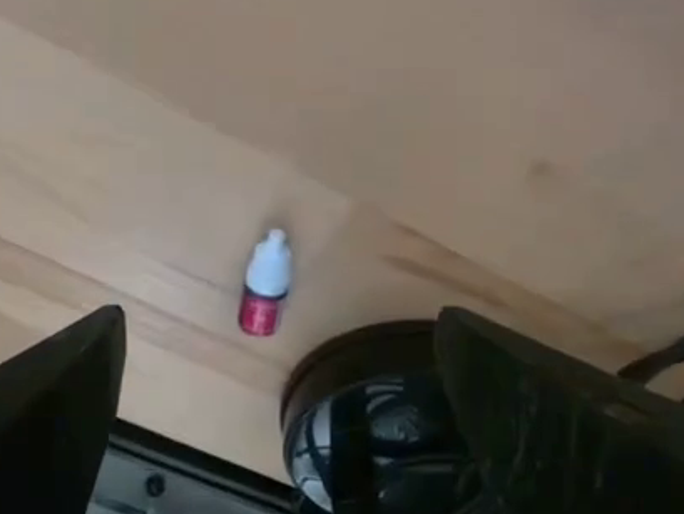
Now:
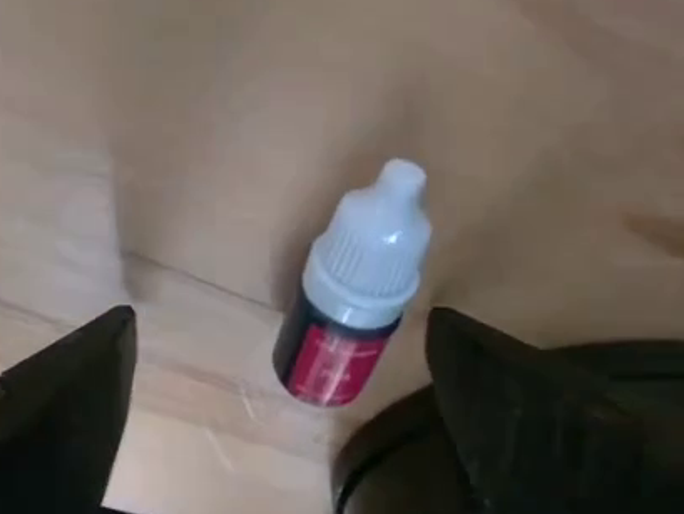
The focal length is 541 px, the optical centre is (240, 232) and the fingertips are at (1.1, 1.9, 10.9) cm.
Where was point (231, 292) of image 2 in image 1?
[214, 283]
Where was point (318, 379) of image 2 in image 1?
[252, 321]
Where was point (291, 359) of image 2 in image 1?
[241, 313]
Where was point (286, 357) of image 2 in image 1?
[240, 313]
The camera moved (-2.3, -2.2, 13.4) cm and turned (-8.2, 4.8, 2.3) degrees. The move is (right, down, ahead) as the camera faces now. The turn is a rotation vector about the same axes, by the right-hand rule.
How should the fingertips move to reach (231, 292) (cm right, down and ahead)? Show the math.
In image 1: (214, 283)
Lens distortion: small
Without the rotation = (214, 283) rotated by (8.2, -4.8, -2.3) degrees = (169, 207)
Shift in y = 207 − 292 = -85 px
Pixels from centre = 207 − 232 = -25 px
Depth = (focal length × move down − pixels from centre × move ahead) / shift = (541 × (-2.2) − (-25) × 13.4) / (-85) = (-1190.2 − (-335)) / (-85) = -855.2 / (-85) = 10.1 cm
Right of the camera = (x − centre x) × depth / focal length = (231 − 240) × 10.1 / 541 = -0.2 cm
Down from the camera = (y − centre y) × depth / focal length = (292 − 232) × 10.1 / 541 = 1.1 cm
From the fingertips = (right, down, depth) − fingertips = (-0.2, 1.1, 10.1) − (1.1, 1.9, 10.9) = (-1.3, -0.8, -0.8) cm
Between the fingers? yes
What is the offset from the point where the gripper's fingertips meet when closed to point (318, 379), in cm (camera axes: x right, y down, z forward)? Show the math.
In image 1: (252, 321)
Lens distortion: small
Without the rotation = (252, 321) rotated by (8.2, -4.8, -2.3) degrees = (209, 243)
Shift in y = 243 − 379 = -136 px
Pixels from centre = 243 − 232 = 11 px
Depth = (focal length × move down − pixels from centre × move ahead) / shift = (541 × (-2.2) − 11 × 13.4) / (-136) = (-1190.2 − 147.4) / (-136) = -1337.6 / (-136) = 9.8 cm
Right of the camera = (x − centre x) × depth / focal length = (318 − 240) × 9.8 / 541 = 1.4 cm
Down from the camera = (y − centre y) × depth / focal length = (379 − 232) × 9.8 / 541 = 2.7 cm
From the fingertips = (right, down, depth) − fingertips = (1.4, 2.7, 9.8) − (1.1, 1.9, 10.9) = (0.3, 0.8, -1.1) cm
Between the fingers? yes
